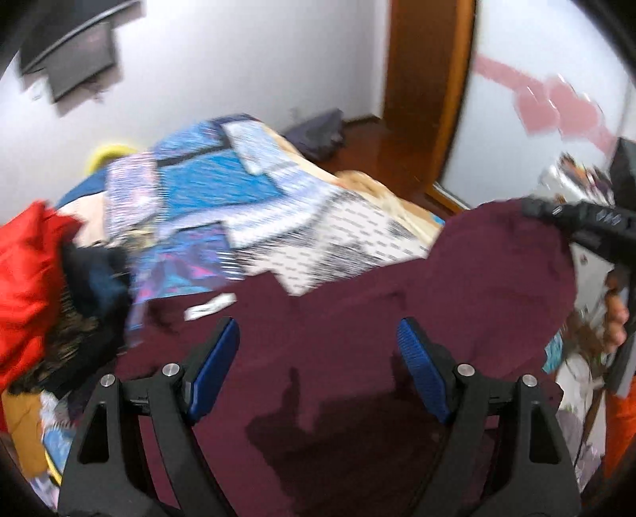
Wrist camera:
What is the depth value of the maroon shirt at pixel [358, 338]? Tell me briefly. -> Roughly 0.214 m from the viewpoint.
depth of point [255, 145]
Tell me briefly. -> 0.607 m, roughly.
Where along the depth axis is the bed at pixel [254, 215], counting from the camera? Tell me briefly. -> 0.418 m or so.
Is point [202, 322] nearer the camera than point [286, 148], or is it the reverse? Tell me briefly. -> Going with point [202, 322].
